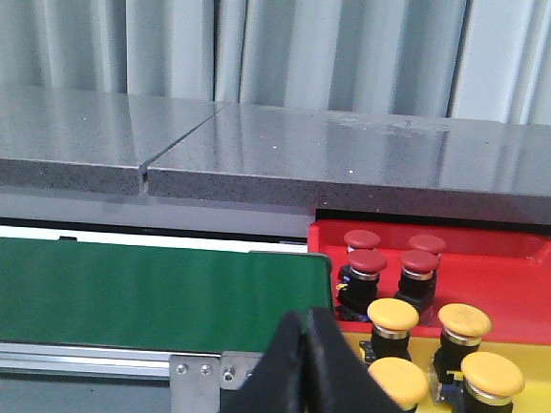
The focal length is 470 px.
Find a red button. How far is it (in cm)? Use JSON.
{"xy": [366, 261], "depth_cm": 42.7}
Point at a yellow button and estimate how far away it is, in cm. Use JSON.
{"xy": [397, 376], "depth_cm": 29.4}
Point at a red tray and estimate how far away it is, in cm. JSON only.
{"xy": [540, 296], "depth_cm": 54.0}
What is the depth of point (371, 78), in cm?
121.5
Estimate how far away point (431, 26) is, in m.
1.16
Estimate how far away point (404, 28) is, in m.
1.16
